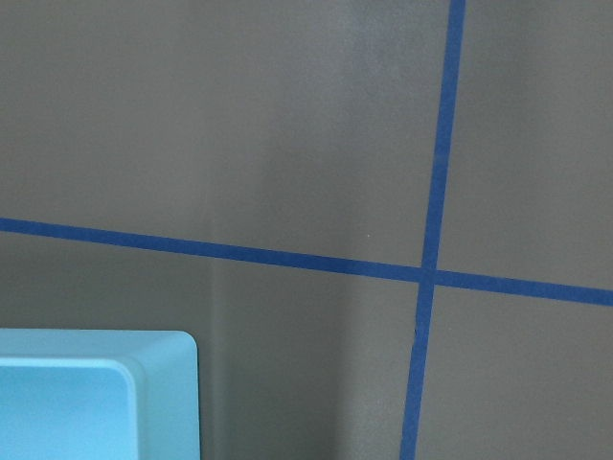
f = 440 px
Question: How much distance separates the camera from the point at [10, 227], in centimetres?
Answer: 33.1

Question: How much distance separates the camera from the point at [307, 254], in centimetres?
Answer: 30.5

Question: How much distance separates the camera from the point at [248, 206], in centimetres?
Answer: 30.9

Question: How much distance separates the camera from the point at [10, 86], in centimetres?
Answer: 33.0

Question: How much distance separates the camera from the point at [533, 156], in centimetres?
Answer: 28.6

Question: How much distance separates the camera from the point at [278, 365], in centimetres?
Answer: 30.9

